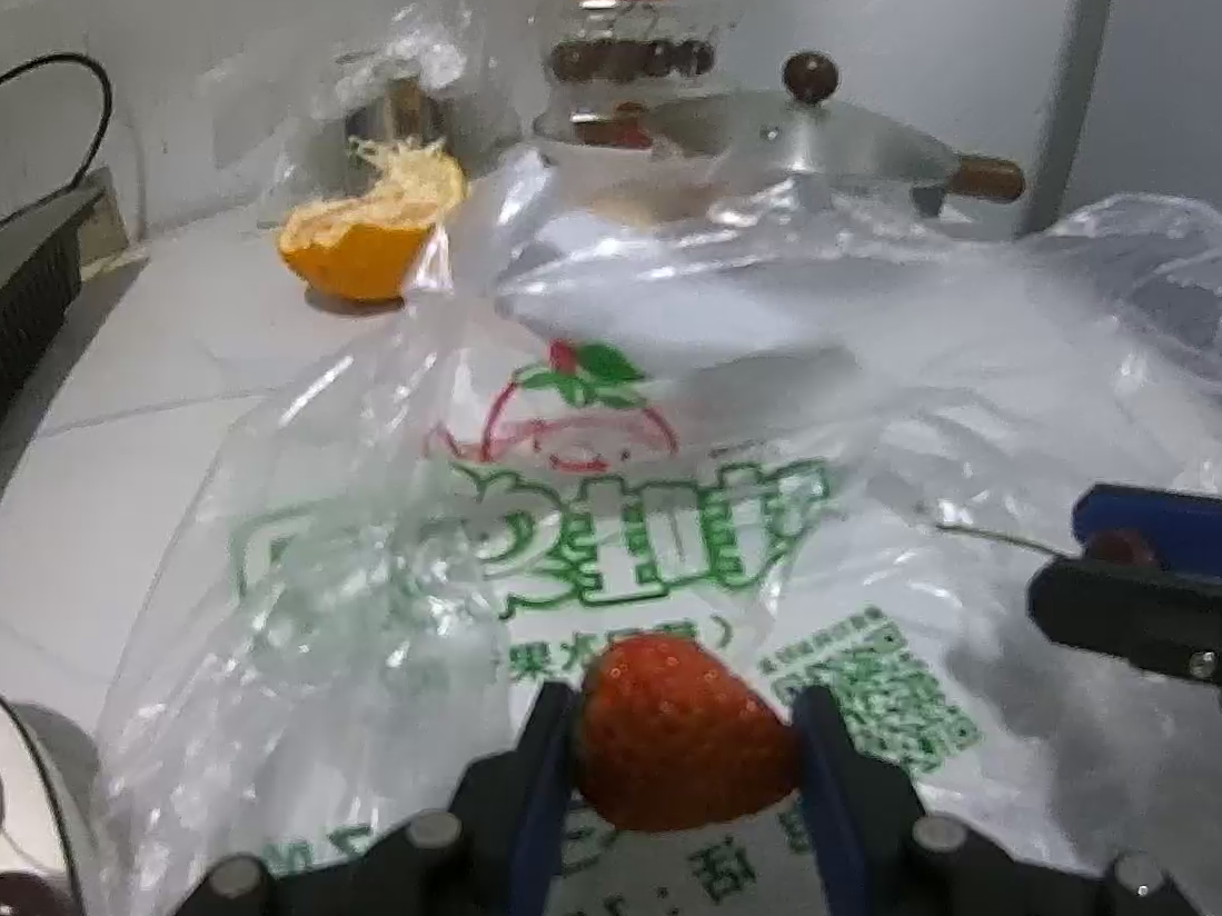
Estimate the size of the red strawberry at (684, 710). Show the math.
Real size ≈ 3.2 cm
Endpoints: (683, 637), (688, 831)
Size in the image = √((688 - 683)² + (831 - 637)²) = 194 px
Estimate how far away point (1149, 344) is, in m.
0.142
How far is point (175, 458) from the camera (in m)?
0.215
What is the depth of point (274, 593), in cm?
13.4
